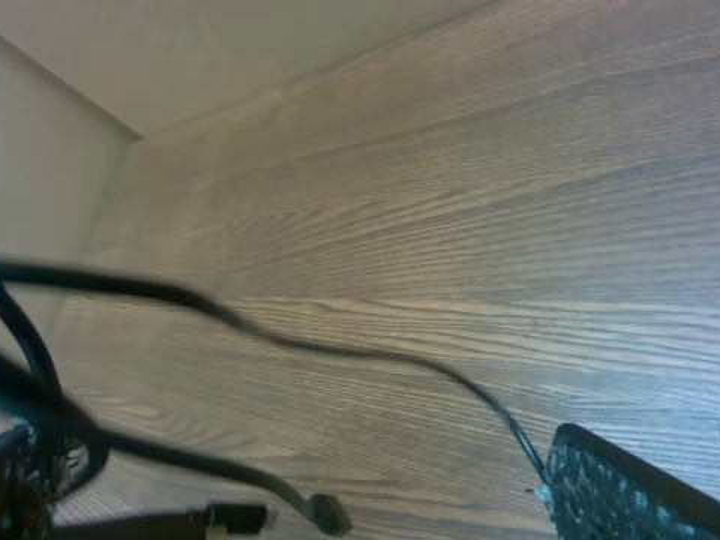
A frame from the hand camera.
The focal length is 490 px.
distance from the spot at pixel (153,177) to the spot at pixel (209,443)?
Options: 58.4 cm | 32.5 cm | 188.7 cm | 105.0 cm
58.4 cm
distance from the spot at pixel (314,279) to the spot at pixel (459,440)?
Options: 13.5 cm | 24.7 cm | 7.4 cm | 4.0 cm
24.7 cm
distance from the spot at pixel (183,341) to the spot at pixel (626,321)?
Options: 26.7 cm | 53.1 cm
53.1 cm
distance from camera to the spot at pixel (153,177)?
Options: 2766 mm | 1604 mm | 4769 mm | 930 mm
930 mm
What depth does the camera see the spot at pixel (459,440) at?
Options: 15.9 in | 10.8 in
15.9 in
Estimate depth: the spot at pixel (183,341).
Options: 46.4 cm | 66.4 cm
66.4 cm
